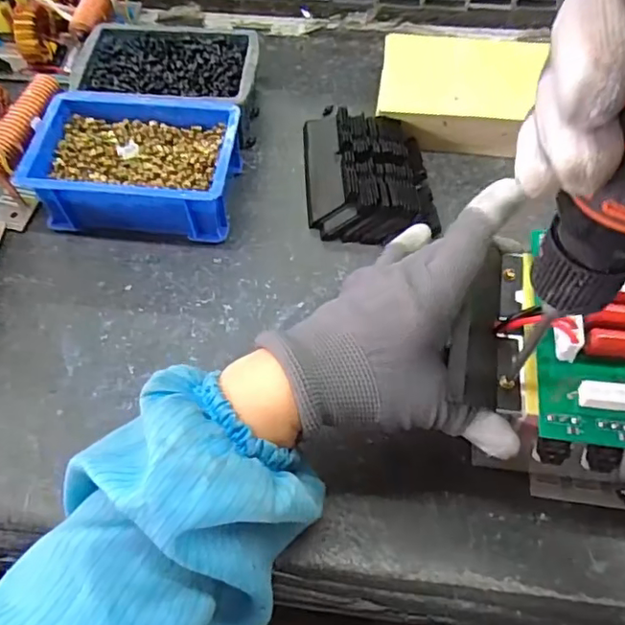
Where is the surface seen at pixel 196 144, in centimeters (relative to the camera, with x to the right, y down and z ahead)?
(-9.1, -13.3, 45.3)

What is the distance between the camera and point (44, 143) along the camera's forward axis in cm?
43.9

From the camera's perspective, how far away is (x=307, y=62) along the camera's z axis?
56.9 cm

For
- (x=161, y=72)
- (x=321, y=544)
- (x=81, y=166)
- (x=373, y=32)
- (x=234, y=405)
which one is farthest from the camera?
(x=373, y=32)

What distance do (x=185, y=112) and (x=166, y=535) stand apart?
343 millimetres

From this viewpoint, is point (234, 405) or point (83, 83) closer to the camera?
point (234, 405)

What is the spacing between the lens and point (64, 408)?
37.1cm

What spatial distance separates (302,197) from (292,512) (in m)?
0.287

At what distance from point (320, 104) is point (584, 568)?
42.4cm

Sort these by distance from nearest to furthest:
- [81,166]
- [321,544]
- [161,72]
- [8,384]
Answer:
[321,544], [8,384], [81,166], [161,72]

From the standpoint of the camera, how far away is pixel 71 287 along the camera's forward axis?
42.6 centimetres

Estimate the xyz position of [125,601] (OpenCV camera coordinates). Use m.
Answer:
(-0.078, 0.120, 0.239)

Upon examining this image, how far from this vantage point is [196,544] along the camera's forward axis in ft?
0.773

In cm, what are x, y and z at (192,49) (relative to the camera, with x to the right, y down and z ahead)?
(-10.6, -23.1, 50.6)

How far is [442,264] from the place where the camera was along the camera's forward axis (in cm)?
28.4

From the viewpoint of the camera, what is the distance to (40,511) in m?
0.345

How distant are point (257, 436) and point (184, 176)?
249mm

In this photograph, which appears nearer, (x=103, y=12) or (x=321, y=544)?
(x=321, y=544)

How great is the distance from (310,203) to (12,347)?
0.243 m

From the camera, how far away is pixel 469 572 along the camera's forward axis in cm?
32.0

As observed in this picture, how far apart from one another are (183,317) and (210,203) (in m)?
0.084

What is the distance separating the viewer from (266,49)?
579 mm

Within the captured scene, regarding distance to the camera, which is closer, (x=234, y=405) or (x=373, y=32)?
(x=234, y=405)
